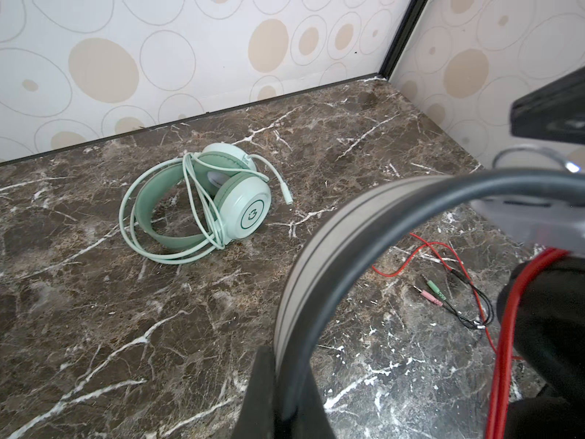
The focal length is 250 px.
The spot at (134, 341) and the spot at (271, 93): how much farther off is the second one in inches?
The spot at (271, 93) sits 13.2 inches further back.
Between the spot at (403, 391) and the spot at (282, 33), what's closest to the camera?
Going with the spot at (403, 391).
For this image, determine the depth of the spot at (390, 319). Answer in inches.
I'd estimate 15.5 inches.
